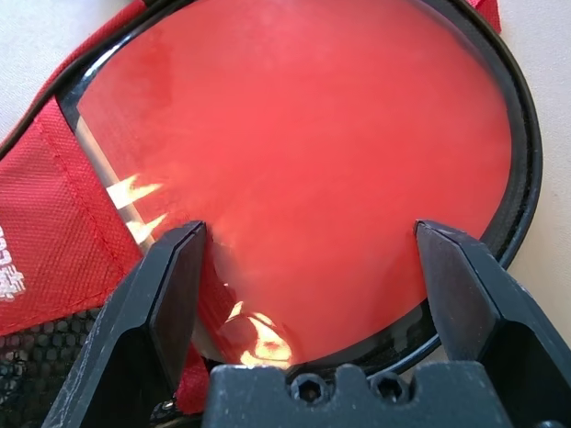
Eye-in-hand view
Report the depth value at the surface at (375, 70). [centimetres] A rough figure will do. Write numbers in words.
=> fourteen centimetres
So which is further, the ping-pong paddle @ (296, 167) or the surface at (447, 319)?
=> the ping-pong paddle @ (296, 167)
Which has more distance from the camera: the surface at (441, 306) or the surface at (98, 362)?
=> the surface at (441, 306)
distance camera the surface at (313, 253)
[centimetres] A rough figure will do. Write numbers in words.
=> twelve centimetres
Let me know the depth of the surface at (343, 187). [centimetres] A rough figure will do. Write numbers in words.
=> twelve centimetres
Tell me how far into the scene the surface at (236, 377) sits, measured from the camera. [centimetres] A rough figure will do. Write numbers in words.
=> six centimetres
